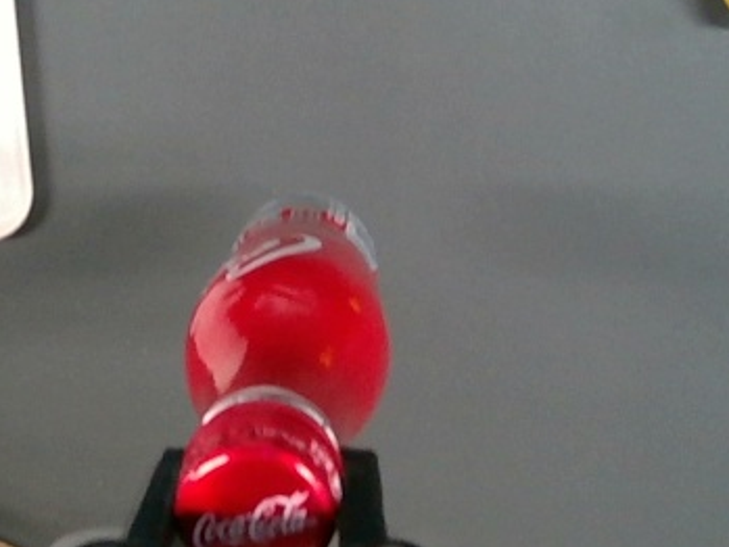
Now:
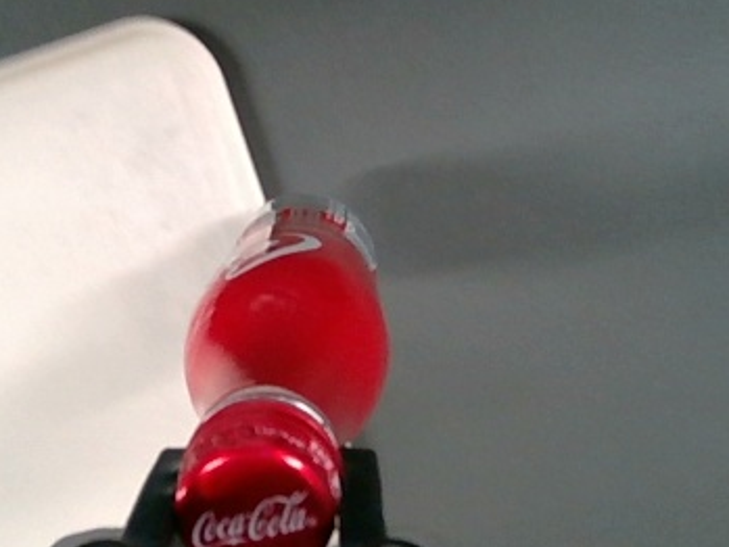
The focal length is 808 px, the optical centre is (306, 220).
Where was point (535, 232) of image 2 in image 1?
[207, 44]
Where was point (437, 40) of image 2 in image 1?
out of view
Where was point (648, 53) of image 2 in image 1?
out of view
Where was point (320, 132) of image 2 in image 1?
out of view
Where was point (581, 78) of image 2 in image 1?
out of view
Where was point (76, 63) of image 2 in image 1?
out of view
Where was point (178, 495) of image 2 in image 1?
on the gripper
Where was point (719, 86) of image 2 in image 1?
out of view
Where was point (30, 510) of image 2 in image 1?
out of view
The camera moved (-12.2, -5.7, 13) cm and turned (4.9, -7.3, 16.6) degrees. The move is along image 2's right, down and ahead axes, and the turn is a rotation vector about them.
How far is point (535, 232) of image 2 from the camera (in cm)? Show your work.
Match in image 1: (207, 44)
Lens distortion: small
Corrected for the turn = (207, 44) rotated by (-4.9, 7.3, -16.6) degrees = (275, 136)
Disparity in x = 275 − 535 = -260 px
Pixels from centre = 275 − 306 = -31 px
Depth = (focal length × move right − pixels from centre × move ahead) ÷ disparity = (808 × (-12.2) − (-31) × 13) ÷ (-260) = (-9857.6 − (-403)) ÷ (-260) = -9454.6 ÷ (-260) = 36.4 cm
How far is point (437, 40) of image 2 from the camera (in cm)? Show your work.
Match in image 1: out of view, so can't triangulate
Depth by eye ≈ 34.3 cm
